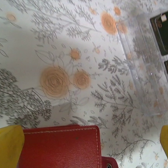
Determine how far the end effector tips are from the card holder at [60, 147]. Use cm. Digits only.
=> 6.5
